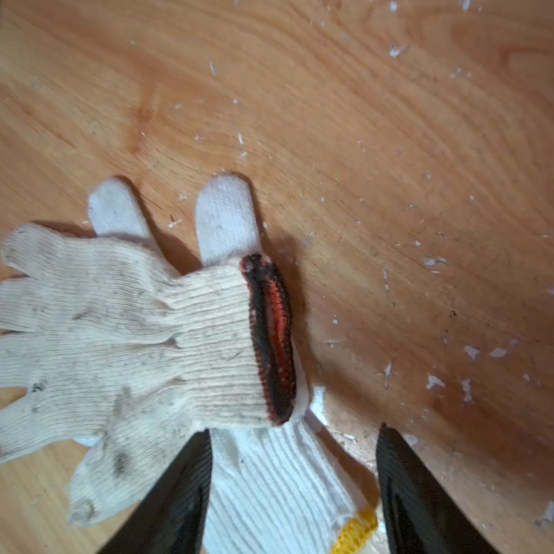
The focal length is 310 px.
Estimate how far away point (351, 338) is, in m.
0.126
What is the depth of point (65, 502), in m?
0.184
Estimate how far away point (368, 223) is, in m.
0.126
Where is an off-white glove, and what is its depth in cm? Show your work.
Location: (144, 354)
Opposite edges: (117, 512), (151, 250)
Size in the image = sqrt((151 - 117)^2 + (512 - 250)^2) = 264 px
True size ≈ 12.6 cm
Depth = focal length * true size / size in the image = 310 * 12.6 / 264 = 14.8 cm
